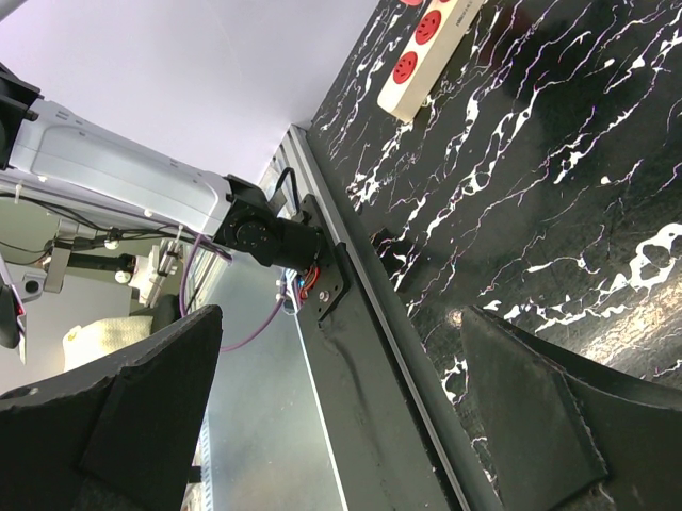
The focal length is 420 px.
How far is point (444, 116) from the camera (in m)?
0.427
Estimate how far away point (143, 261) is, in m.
1.409
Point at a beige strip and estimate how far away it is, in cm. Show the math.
Position in the image: (422, 59)
Endpoints: (408, 41), (447, 63)
Span in pixels = sqrt((447 - 408)**2 + (63 - 41)**2) = 45 px
True span ~ 5.0 cm
Depth = focal length * true span / span in pixels = 420 * 5.0 / 45 = 46.7 cm
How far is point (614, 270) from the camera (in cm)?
26.1
